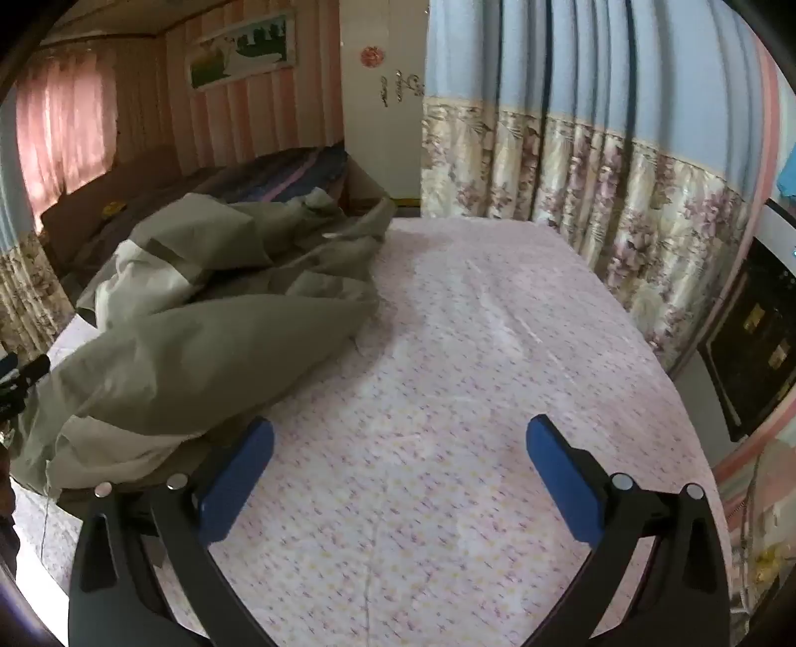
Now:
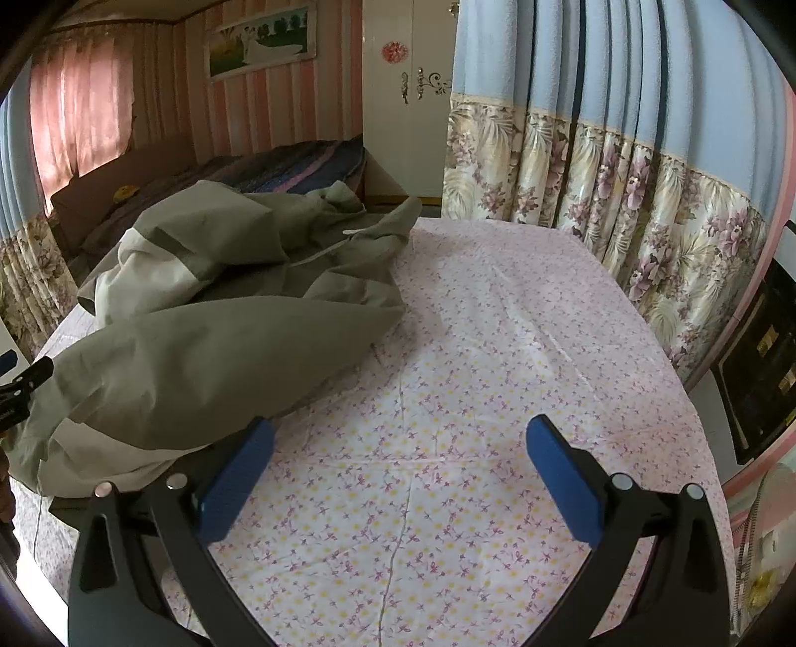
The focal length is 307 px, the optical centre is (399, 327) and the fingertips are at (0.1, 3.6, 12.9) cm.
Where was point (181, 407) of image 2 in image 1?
[179, 395]
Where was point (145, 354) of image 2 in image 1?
[145, 351]
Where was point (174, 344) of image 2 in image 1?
[171, 341]
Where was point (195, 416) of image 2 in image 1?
[192, 403]
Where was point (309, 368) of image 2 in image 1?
[293, 358]
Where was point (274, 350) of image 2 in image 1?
[261, 342]
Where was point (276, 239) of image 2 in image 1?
[259, 245]
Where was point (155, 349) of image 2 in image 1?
[154, 346]
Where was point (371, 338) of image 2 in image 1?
[350, 330]
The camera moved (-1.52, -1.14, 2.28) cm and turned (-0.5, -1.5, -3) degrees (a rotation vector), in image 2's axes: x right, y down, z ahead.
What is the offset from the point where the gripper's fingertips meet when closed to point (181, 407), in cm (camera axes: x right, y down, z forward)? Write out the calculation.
In image 1: (179, 395)
Lens distortion: too large to triangulate
Estimated depth ≈ 14.8 cm
Right of the camera ≈ -13.3 cm
Down from the camera ≈ 4.9 cm
From the fingertips = (right, down, depth) − fingertips = (-13.3, 4.9, 14.8) − (0.1, 3.6, 12.9) = (-13.4, 1.3, 1.9) cm
Is that point where the fingertips would close? no
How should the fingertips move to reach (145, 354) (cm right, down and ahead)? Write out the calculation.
In image 1: (145, 351)
Lens distortion: too large to triangulate
Estimated depth ≈ 15.2 cm
Right of the camera ≈ -17.0 cm
Down from the camera ≈ 1.8 cm
From the fingertips = (right, down, depth) − fingertips = (-17.0, 1.8, 15.2) − (0.1, 3.6, 12.9) = (-17.1, -1.8, 2.3) cm
Is that point where the fingertips would close? no
